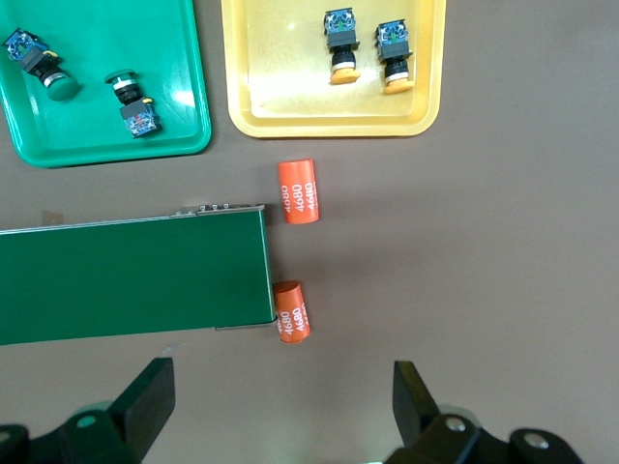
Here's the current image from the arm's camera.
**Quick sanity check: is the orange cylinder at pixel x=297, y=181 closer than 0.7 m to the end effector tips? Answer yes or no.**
Yes.

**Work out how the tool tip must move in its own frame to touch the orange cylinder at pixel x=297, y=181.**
Left: 0.005 m / up: 0.089 m / forward: 0.323 m.

